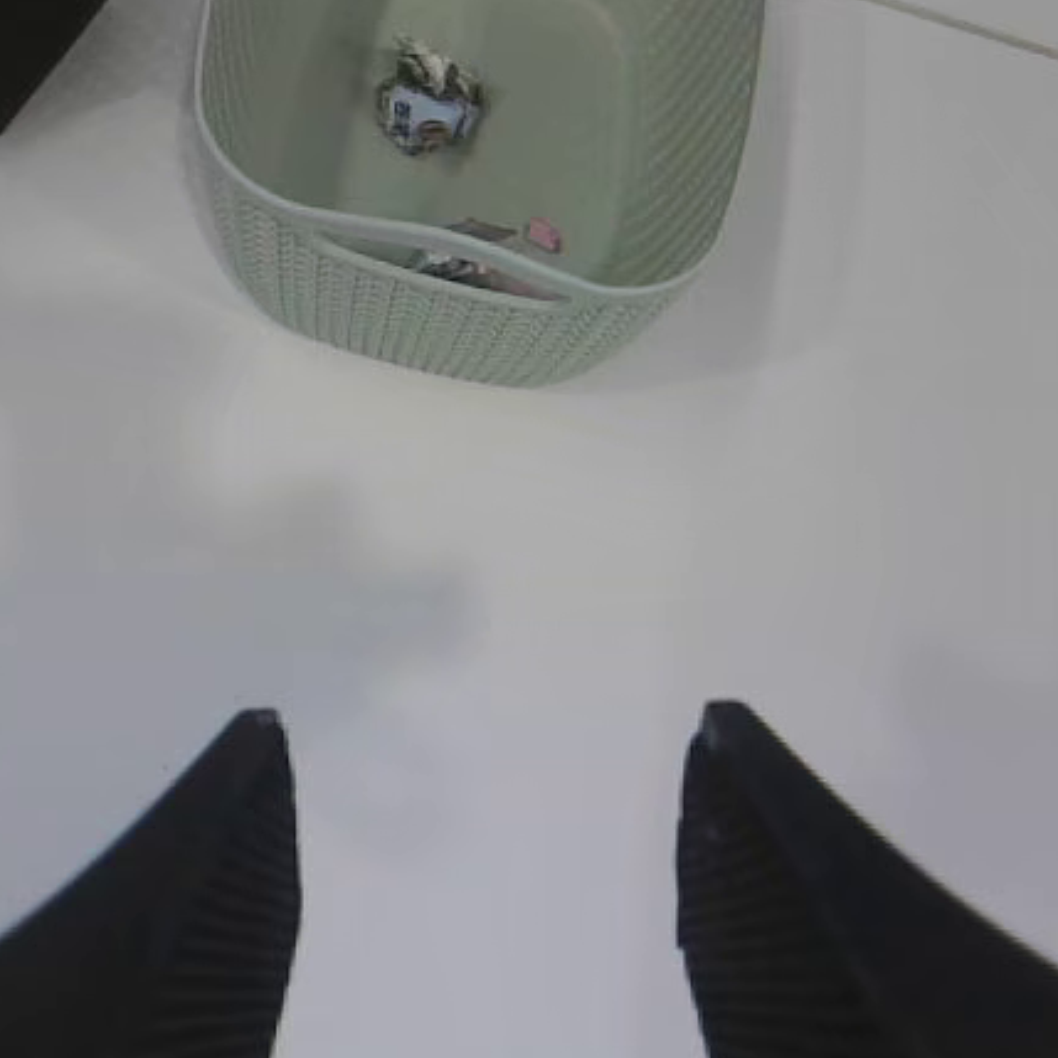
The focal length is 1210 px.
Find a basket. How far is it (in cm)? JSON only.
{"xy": [615, 50], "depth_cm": 46.3}
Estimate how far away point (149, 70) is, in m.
0.420
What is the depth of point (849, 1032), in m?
0.074
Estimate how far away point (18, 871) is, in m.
0.320
